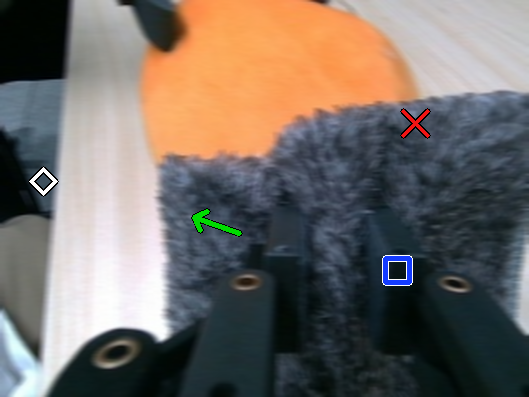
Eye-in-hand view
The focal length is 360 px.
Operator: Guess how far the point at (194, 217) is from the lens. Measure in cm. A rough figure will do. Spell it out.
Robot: Nine centimetres
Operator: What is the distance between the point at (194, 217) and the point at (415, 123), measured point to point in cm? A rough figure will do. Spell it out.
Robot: Six centimetres
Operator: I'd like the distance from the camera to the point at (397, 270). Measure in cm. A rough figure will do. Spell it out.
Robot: Seven centimetres
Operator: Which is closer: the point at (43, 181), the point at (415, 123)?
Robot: The point at (415, 123)
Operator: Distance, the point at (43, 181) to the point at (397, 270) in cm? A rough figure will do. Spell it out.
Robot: One hundred thirty-four centimetres
